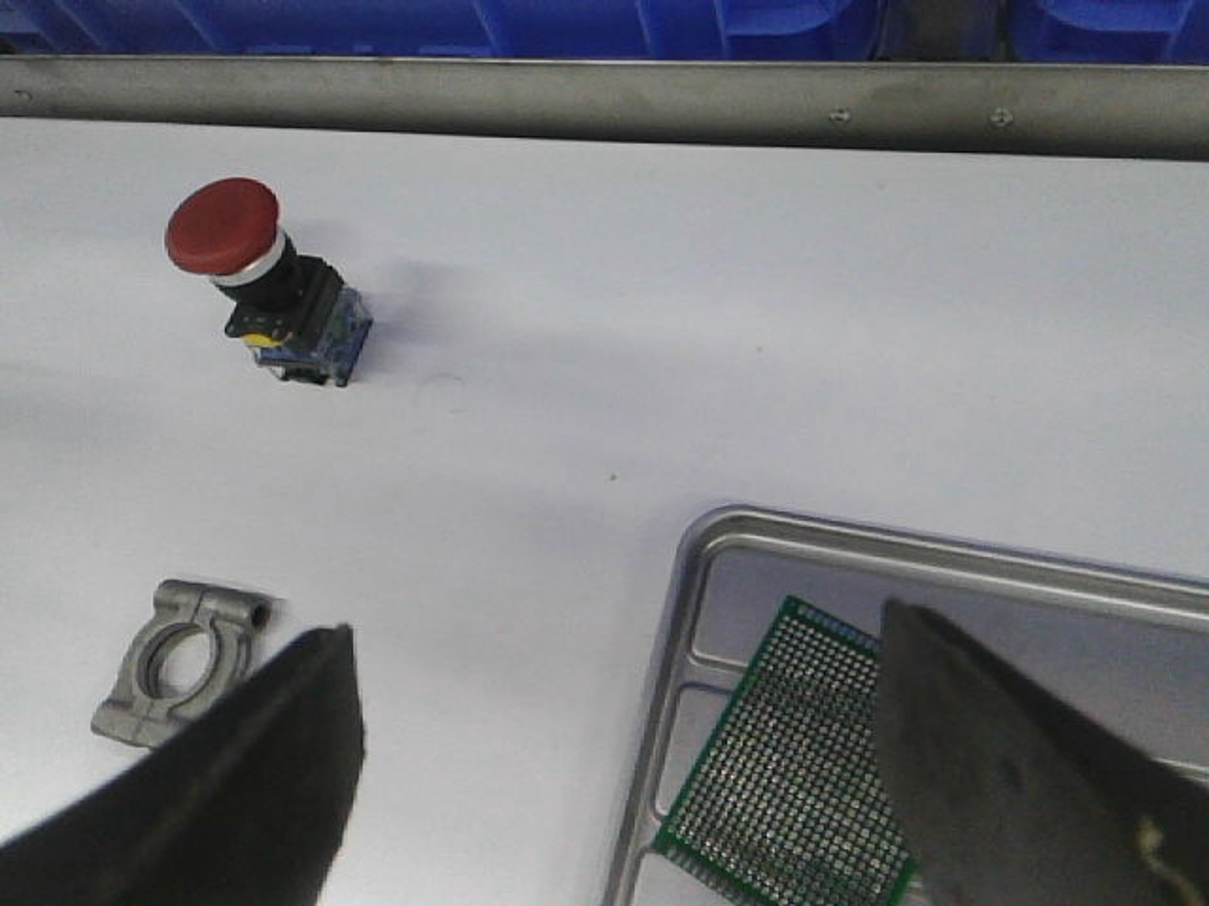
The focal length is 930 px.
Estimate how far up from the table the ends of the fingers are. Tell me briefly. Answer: The tool tip's height over the table is 15.7 centimeters.
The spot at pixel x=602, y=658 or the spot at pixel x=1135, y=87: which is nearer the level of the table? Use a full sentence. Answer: Of the spot at pixel x=602, y=658 and the spot at pixel x=1135, y=87, the spot at pixel x=602, y=658 is lower.
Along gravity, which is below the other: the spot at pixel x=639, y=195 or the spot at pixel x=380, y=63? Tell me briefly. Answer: The one that's lower is the spot at pixel x=639, y=195.
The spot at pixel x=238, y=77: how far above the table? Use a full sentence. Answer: Measured up from the table, the spot at pixel x=238, y=77 is at 2.5 centimeters.
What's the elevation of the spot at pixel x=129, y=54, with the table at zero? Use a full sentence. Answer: Measured up from the table, the spot at pixel x=129, y=54 is at 3.4 centimeters.
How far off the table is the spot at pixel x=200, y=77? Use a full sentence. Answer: Relative to the table, the height of the spot at pixel x=200, y=77 is 2.5 centimeters.
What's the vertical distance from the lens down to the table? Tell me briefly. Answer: The camera is 27.2 centimeters above the table.
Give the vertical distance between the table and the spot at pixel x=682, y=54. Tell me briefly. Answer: The spot at pixel x=682, y=54 is 3.4 centimeters above the table.
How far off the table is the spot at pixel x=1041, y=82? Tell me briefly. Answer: The spot at pixel x=1041, y=82 is 2.9 centimeters above the table.
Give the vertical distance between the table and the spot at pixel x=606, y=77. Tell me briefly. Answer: The spot at pixel x=606, y=77 is 2.8 centimeters above the table.
